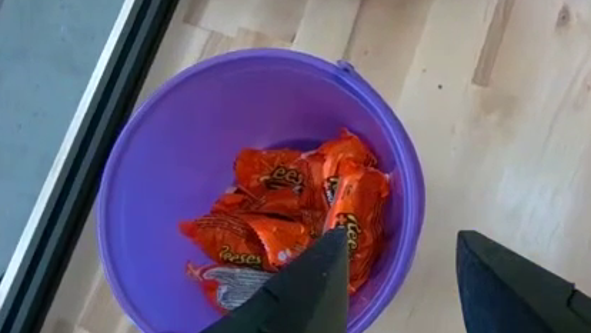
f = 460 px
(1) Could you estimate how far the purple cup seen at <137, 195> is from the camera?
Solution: Approx. 24.3 centimetres
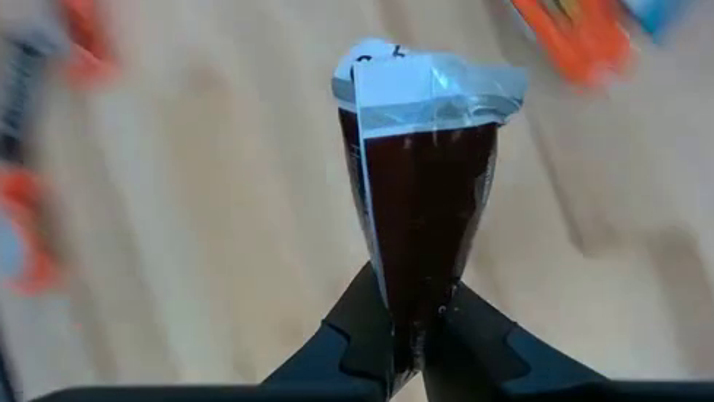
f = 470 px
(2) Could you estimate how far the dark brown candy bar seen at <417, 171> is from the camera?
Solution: Approx. 7.0 centimetres
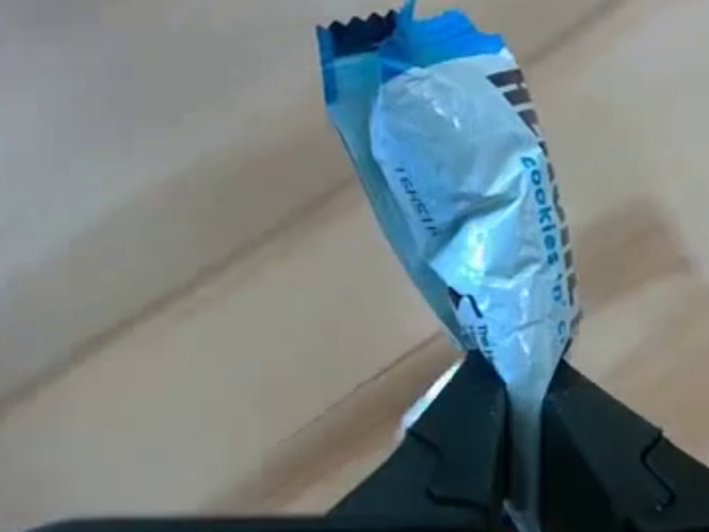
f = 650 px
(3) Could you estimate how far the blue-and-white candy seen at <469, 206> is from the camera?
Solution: Approx. 9.4 centimetres
